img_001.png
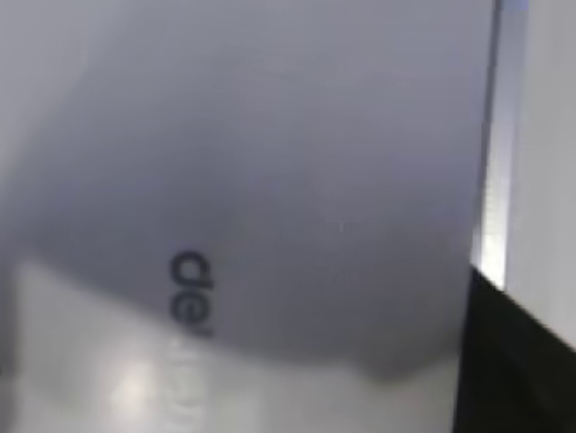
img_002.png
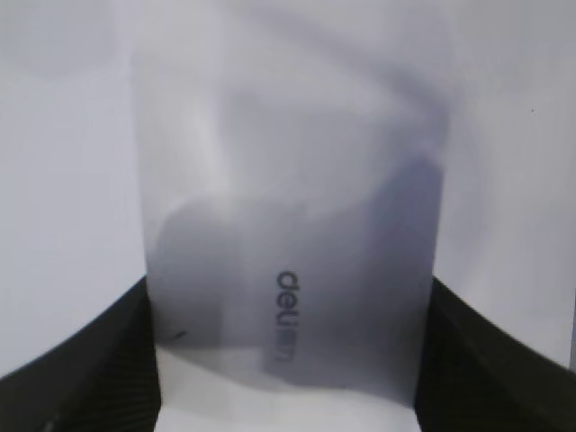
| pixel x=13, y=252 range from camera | 260 mm |
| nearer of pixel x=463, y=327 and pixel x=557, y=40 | pixel x=463, y=327 |
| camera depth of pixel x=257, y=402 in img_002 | 101 mm |
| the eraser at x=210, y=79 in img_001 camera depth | 84 mm |
